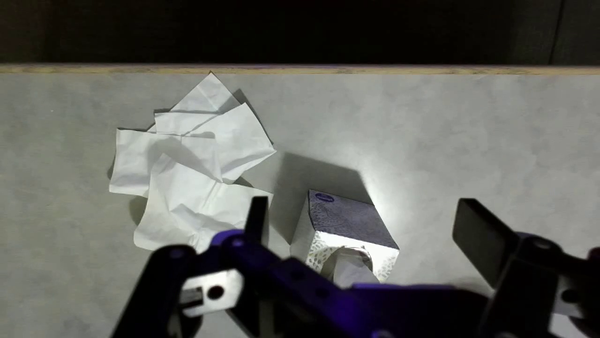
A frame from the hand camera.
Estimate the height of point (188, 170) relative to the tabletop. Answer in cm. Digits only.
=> 6.0
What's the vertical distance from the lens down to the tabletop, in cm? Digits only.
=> 50.5
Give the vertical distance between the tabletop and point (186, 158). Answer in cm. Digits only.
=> 3.1
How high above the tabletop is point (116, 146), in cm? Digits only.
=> 0.0
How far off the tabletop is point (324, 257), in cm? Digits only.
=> 13.9
